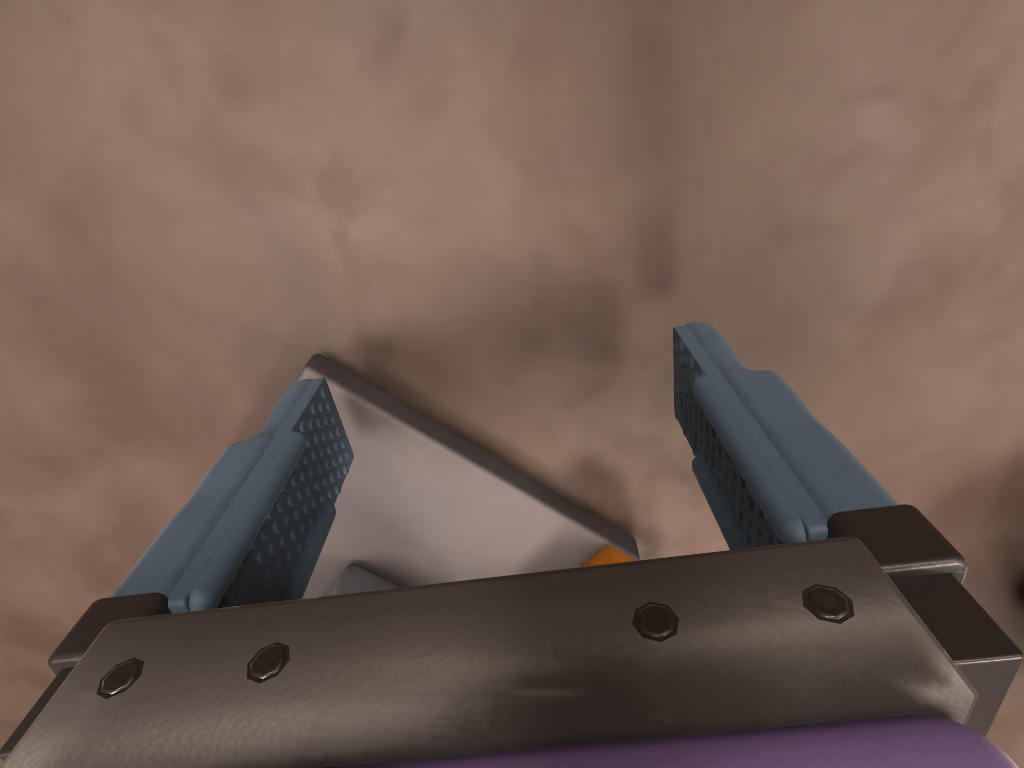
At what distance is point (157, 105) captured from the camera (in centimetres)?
14.3

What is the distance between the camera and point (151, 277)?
0.548ft

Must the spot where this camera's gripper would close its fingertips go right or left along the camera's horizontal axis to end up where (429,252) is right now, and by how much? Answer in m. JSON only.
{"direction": "left", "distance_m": 0.022}

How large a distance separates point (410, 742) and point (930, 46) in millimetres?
180

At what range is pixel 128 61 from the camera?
0.138m

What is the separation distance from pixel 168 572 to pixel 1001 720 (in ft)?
1.224

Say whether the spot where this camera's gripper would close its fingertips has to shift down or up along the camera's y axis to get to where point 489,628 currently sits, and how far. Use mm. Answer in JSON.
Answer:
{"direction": "down", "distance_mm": 24}

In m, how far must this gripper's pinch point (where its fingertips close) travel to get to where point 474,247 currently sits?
0.045

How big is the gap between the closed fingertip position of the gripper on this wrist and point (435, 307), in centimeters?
3.8

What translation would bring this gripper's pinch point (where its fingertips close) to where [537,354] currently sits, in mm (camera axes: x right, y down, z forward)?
(11, -13, 23)

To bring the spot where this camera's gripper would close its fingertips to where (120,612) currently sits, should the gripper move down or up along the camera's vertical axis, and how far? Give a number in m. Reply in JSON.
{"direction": "down", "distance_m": 0.032}

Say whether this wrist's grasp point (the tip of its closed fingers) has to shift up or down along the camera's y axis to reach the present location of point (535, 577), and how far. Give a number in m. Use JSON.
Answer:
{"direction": "down", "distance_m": 0.020}

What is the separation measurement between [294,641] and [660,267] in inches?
5.36

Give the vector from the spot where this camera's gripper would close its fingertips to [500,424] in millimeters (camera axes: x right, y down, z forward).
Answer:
(-2, 11, 36)

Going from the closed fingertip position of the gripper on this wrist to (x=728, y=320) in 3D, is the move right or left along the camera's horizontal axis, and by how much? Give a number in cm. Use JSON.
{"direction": "right", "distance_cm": 7.0}

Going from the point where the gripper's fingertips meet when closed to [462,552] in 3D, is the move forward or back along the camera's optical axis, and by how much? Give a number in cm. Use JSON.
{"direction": "forward", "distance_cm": 5.1}

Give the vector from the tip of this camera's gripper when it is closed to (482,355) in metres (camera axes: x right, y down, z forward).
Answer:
(-0.007, -0.012, 0.023)

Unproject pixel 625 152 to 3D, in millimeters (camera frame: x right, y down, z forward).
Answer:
(30, -62, 145)

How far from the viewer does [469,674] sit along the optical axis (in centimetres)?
5.6

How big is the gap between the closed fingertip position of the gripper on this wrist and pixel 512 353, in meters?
0.026
